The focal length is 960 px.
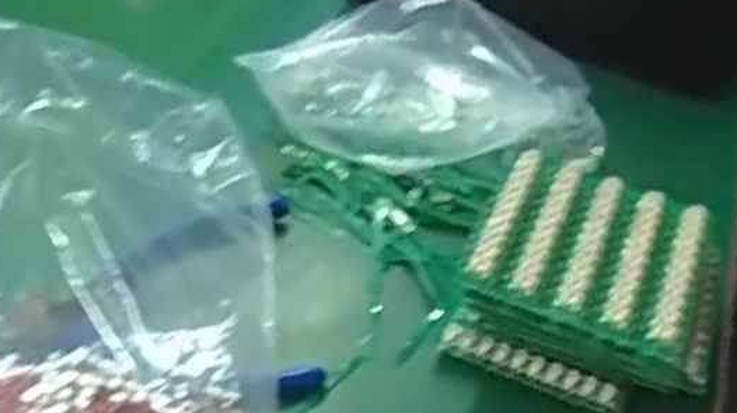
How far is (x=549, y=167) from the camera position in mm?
409

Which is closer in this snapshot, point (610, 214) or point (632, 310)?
point (632, 310)

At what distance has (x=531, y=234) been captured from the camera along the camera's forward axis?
15.13 inches

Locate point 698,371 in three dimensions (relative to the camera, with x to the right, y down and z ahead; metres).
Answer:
(0.131, 0.066, 0.378)

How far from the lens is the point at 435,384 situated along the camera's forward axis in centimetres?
40.0

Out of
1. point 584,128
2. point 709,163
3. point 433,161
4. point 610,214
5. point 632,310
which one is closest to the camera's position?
point 632,310

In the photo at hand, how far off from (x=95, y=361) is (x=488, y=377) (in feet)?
0.514

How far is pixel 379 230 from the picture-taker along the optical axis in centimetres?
46.0

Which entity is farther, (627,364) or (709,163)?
(709,163)

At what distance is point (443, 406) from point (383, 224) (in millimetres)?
103

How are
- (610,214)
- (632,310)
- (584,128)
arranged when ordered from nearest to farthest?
(632,310), (610,214), (584,128)

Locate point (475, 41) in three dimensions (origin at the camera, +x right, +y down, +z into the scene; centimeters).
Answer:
(5.4, -8.3, 48.3)

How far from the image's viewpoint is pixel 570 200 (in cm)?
40.1

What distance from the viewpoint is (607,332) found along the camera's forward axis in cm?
35.9

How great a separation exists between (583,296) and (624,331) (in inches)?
0.78

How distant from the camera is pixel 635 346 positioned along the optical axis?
1.169 ft

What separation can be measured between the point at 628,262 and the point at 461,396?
0.286ft

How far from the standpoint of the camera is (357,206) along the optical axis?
467 millimetres

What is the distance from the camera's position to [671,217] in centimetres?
39.9

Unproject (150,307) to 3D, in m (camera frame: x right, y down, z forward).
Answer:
(-0.083, 0.039, 0.369)

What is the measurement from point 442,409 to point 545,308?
0.064 m

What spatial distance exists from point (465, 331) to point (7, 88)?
0.202 m
